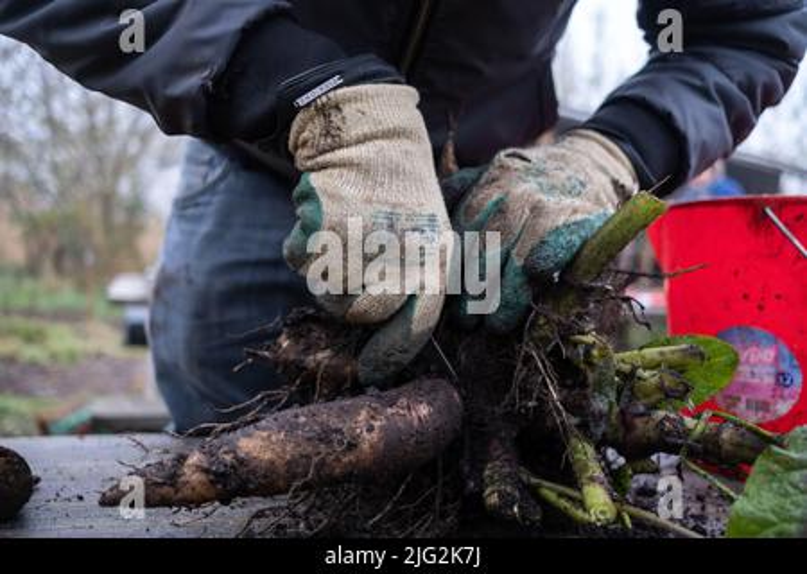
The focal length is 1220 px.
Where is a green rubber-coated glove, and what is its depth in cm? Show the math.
Location: (377, 196)
Opposite edges: (352, 88), (395, 372)
Size in pixels = √((395 - 352)² + (372 - 88)²) = 287 px
Real size ≈ 17.4 cm
Distance from the camera = focal length × real size / size in pixels = 1220 × 17.4 / 287 = 74.0 cm
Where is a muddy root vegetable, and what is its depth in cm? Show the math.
Location: (312, 447)
Opposite edges: (101, 497), (459, 411)
Size in pixels = √((459 - 101)² + (497 - 411)²) = 368 px
Real size ≈ 20.4 cm
Distance from the camera = focal length × real size / size in pixels = 1220 × 20.4 / 368 = 67.6 cm
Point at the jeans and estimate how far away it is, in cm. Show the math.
Location: (221, 284)
Opposite edges: (199, 424), (235, 162)
Size in pixels = √((235 - 199)² + (424 - 162)²) = 264 px
Real size ≈ 23.6 cm
Distance from the camera = focal length × real size / size in pixels = 1220 × 23.6 / 264 = 109.1 cm
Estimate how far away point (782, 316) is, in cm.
86.5
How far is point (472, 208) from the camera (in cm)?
80.5
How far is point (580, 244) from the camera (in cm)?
74.6
